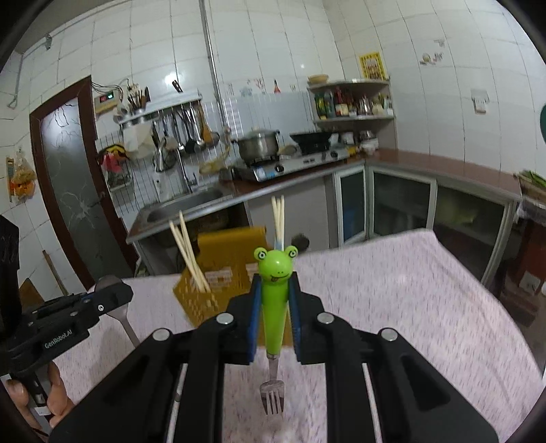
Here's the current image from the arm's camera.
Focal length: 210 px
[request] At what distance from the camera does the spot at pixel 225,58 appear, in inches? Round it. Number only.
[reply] 47
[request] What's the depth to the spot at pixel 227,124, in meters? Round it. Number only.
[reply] 1.35
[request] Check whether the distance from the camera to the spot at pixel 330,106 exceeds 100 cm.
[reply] Yes
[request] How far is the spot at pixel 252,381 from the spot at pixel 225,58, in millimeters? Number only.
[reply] 1793
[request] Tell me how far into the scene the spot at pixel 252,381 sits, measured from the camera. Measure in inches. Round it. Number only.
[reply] 9
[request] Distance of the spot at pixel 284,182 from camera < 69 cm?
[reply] No
